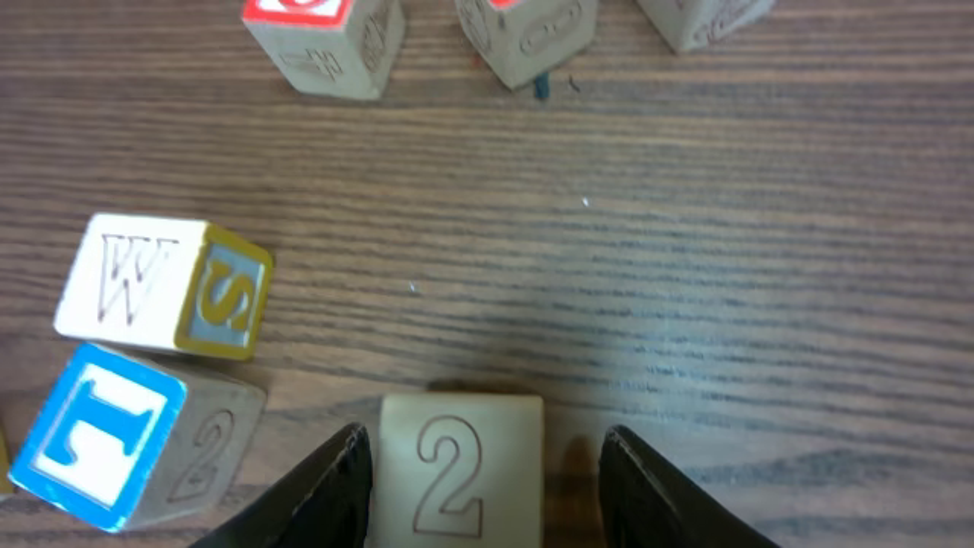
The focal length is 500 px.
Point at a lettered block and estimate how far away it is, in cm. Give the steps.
Position in the image: (168, 286)
Edges: (155, 349), (174, 219)
Size in pixels = √((174 − 155)² + (349 − 219)²) = 131 px
Actual size ≈ 2.9 cm
Depth = focal length × actual size / size in pixels = 500 × 2.9 / 131 = 11.1 cm
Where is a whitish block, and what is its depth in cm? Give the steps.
Position in the image: (458, 477)
Edges: (378, 471), (542, 471)
Size in pixels = 542 − 378 = 164 px
Actual size ≈ 3.1 cm
Depth = focal length × actual size / size in pixels = 500 × 3.1 / 164 = 9.5 cm
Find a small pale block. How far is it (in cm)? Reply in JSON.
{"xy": [329, 40], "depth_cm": 12.9}
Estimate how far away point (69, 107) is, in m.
0.168
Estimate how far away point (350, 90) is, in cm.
14.8
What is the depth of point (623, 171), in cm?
13.3
